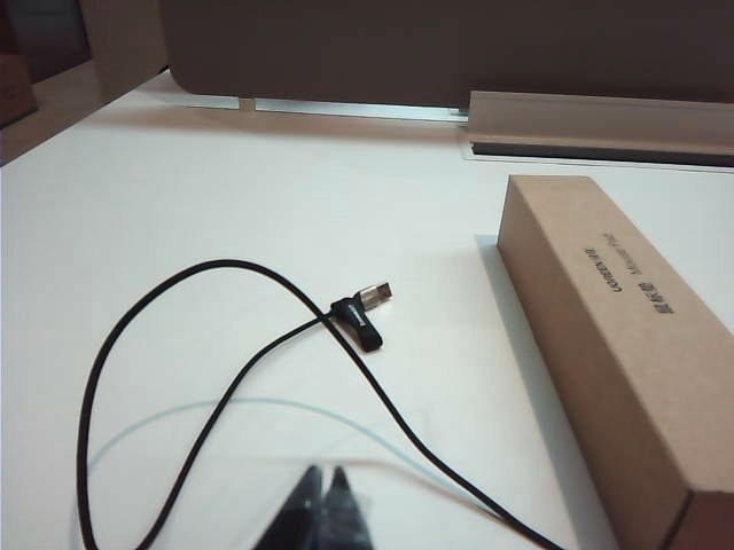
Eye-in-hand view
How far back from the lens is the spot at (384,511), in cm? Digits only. 24.1
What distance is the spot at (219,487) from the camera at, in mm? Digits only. 249
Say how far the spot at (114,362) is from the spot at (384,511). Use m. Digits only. 0.187
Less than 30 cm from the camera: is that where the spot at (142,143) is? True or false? False.
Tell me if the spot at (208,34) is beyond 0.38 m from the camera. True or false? True.
